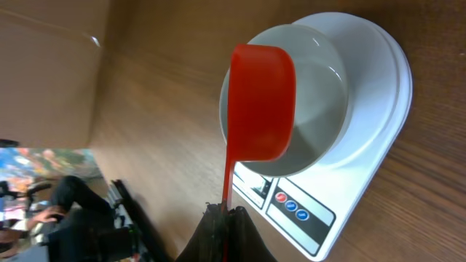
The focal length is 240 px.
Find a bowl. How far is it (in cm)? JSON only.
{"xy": [321, 108], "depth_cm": 20.3}
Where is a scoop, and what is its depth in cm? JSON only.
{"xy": [263, 78], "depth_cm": 9.3}
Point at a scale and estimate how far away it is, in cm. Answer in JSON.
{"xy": [306, 201], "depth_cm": 23.1}
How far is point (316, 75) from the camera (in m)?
0.205
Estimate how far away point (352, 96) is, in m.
0.186
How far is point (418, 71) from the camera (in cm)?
19.0
